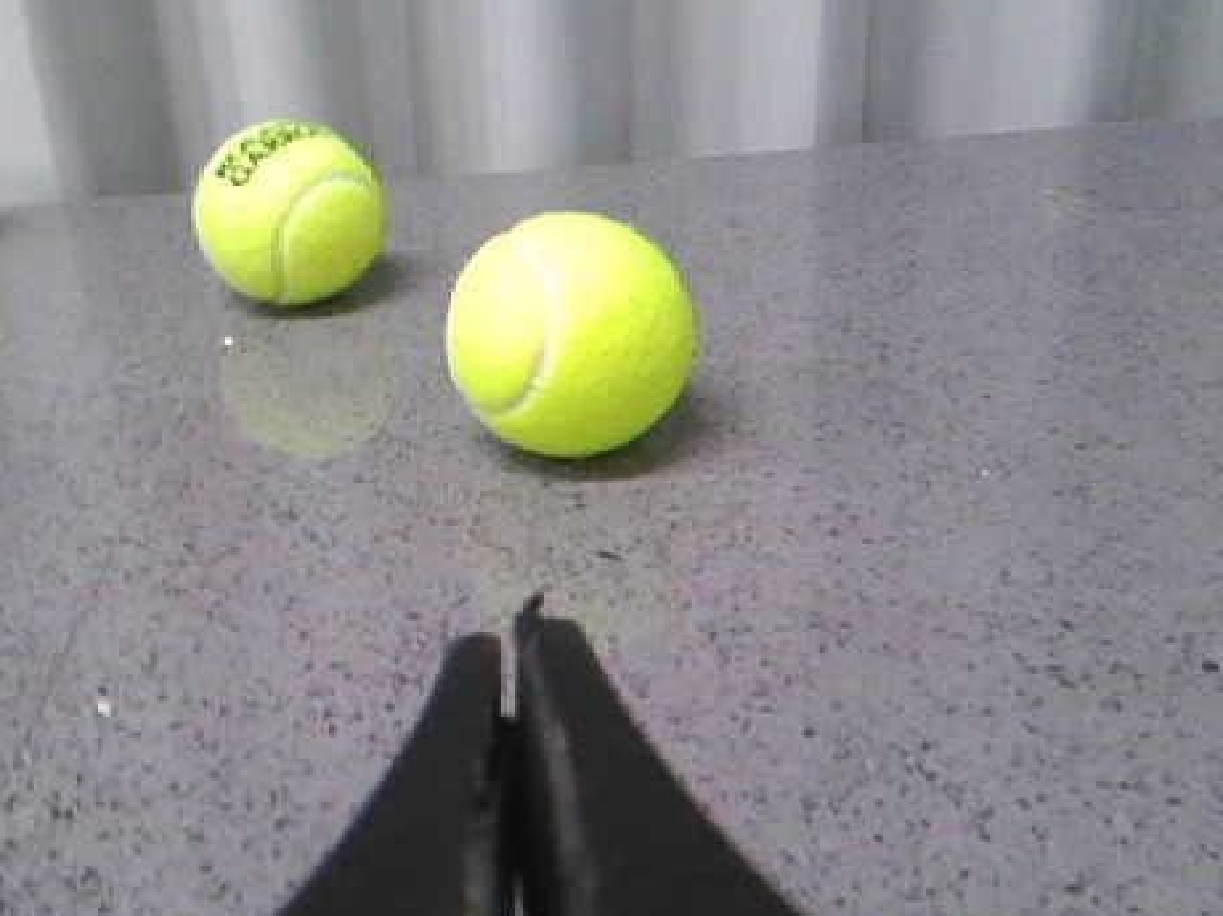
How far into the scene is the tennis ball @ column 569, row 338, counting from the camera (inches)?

12.8 in.

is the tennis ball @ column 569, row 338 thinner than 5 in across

Yes.

